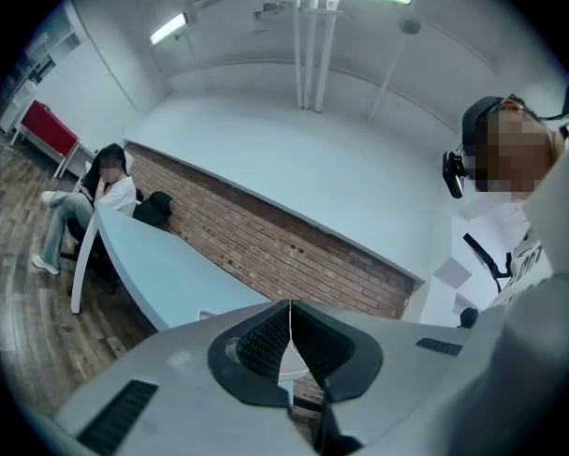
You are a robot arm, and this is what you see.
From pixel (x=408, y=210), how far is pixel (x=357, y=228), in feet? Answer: ~2.0 ft
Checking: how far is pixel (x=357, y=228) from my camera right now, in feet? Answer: ~3.4 ft
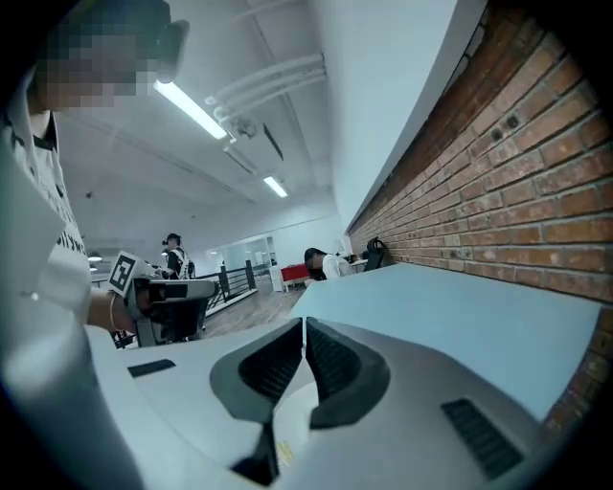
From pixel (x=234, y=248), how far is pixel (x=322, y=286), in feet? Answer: ~15.4 ft
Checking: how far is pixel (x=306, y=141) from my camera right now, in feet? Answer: ~8.1 ft
